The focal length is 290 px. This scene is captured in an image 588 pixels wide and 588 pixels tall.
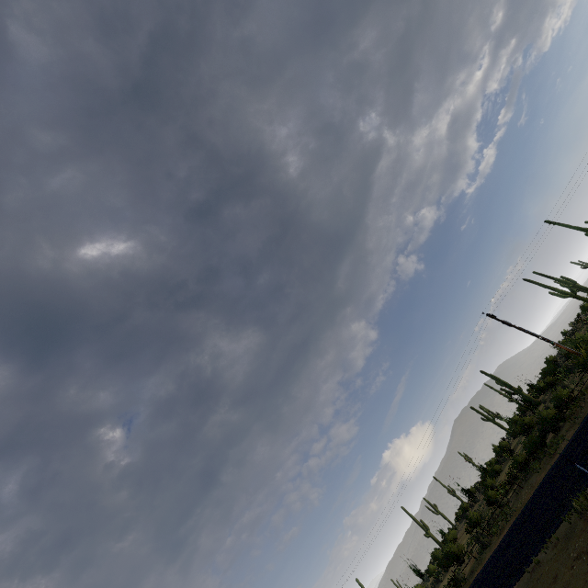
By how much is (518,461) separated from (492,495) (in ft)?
27.4

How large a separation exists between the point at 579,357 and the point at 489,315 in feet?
21.9

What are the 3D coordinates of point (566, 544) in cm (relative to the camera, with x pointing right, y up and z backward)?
(1071, -984, -1155)

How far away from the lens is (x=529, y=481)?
22.4 metres

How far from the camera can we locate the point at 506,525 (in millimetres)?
22125

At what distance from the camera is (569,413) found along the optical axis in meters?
23.4

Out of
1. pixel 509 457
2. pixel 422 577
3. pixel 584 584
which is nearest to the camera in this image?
pixel 584 584

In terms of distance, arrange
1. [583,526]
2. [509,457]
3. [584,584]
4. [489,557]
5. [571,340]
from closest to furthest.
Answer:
1. [584,584]
2. [583,526]
3. [489,557]
4. [571,340]
5. [509,457]

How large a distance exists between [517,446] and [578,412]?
27.8 meters

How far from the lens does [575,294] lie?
4494 centimetres

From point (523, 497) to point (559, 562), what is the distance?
13.8 meters

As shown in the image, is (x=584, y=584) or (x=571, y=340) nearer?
(x=584, y=584)

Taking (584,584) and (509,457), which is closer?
(584,584)

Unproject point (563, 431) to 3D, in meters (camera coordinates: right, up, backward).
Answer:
(19.48, -9.92, -21.23)

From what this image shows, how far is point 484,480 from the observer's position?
54.9 metres

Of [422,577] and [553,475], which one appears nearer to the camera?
[553,475]

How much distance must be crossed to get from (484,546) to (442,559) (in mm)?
21936

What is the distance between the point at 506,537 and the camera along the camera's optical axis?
65.7ft

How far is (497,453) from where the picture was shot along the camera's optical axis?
54906mm

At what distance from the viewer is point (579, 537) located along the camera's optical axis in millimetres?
10977

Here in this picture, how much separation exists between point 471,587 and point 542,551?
13.5 m

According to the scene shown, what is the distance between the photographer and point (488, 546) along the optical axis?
2327 cm

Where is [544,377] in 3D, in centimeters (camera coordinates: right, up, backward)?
(4548, -1510, -5341)
